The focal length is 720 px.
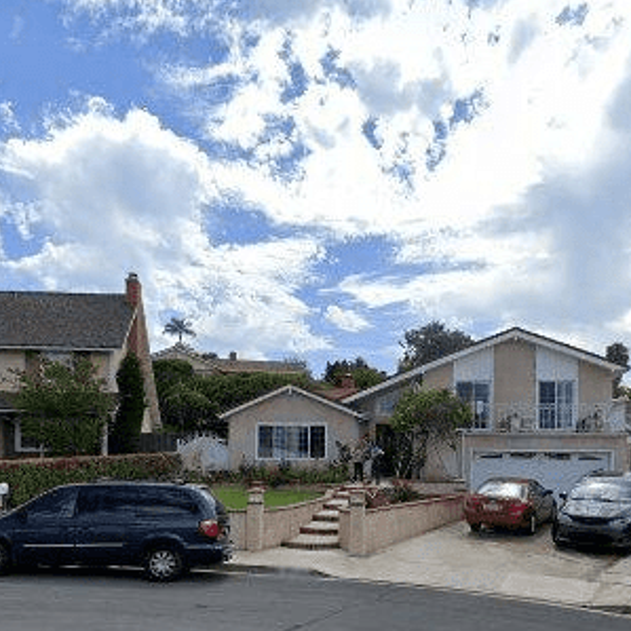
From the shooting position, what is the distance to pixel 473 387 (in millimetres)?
28898

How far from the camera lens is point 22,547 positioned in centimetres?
1258

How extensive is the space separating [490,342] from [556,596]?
18.2 metres

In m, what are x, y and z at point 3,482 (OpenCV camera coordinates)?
(-7.52, 4.12, 17.35)

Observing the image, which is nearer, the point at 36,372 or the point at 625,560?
the point at 625,560

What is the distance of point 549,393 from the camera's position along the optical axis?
28.3m

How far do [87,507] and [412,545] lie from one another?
24.2 feet

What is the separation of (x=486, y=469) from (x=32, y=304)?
2504 cm

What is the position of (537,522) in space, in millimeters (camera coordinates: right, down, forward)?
(5839, 5456, 17916)

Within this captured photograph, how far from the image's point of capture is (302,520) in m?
17.2

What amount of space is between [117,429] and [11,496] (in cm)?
1459

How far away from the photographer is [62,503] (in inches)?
509

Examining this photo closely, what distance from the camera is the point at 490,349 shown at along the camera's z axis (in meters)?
29.0

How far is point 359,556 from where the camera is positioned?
14.7 meters

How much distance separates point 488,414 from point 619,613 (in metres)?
18.2

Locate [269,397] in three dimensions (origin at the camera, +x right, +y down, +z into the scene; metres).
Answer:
(-1.89, 3.57, 29.79)

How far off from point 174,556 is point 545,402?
65.2 ft

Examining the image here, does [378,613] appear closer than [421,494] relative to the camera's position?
Yes

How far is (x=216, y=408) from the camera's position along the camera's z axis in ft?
163

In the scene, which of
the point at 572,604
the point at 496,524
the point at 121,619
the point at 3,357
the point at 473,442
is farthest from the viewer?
the point at 3,357

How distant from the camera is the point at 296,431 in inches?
1167

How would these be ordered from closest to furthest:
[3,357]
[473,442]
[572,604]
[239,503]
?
[572,604]
[239,503]
[473,442]
[3,357]

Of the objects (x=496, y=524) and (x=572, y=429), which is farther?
(x=572, y=429)
